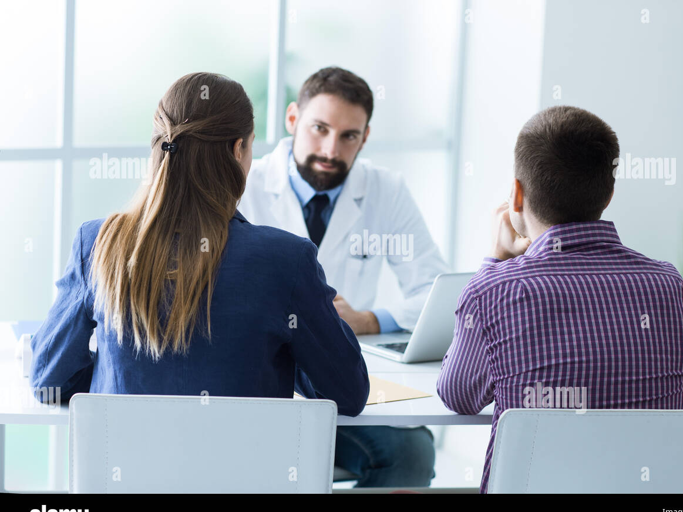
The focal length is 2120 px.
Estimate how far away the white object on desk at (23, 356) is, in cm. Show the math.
Edge pixels: (24, 333), (24, 377)
Actual size ≈ 7.7 cm
Size in pixels = 377 - 333 = 44 px
Depth = focal length × actual size / size in pixels = 2120 × 7.7 / 44 = 371.0 cm
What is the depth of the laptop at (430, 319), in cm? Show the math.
Edge pixels: (370, 353), (473, 273)
Actual size ≈ 24.3 cm
Size in pixels = √((473 - 370)² + (353 - 273)²) = 130 px
Depth = focal length × actual size / size in pixels = 2120 × 24.3 / 130 = 396.3 cm
